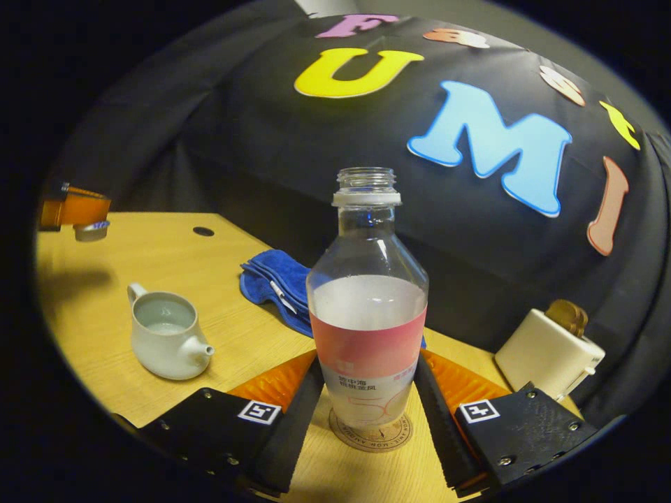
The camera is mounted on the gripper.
farthest of the spot at pixel (x=273, y=406) and the spot at pixel (x=270, y=312) = spot at pixel (x=270, y=312)
camera depth of the spot at pixel (x=356, y=300) (inches) = 3.5
the spot at pixel (x=371, y=158) depth (inches) = 18.1
